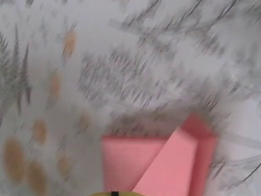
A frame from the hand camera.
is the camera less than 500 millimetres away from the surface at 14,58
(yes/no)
Yes.
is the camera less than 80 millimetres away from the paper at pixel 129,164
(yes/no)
No.
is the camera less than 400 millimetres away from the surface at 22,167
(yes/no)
Yes.
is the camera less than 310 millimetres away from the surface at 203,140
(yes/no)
Yes.
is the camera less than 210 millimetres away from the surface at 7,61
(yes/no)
No.
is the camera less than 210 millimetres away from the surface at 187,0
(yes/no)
Yes.
